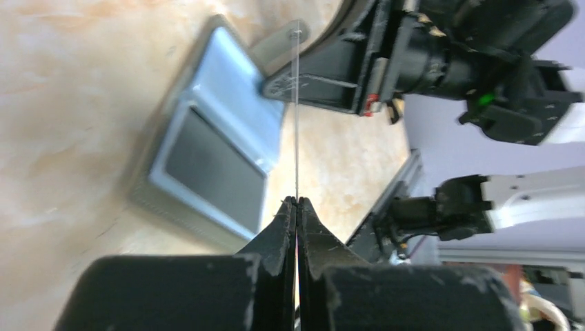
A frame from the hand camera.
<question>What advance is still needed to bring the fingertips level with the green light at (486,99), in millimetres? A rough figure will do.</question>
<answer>140 millimeters.</answer>
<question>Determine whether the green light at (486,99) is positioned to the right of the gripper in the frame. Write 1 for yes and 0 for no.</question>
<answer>1</answer>
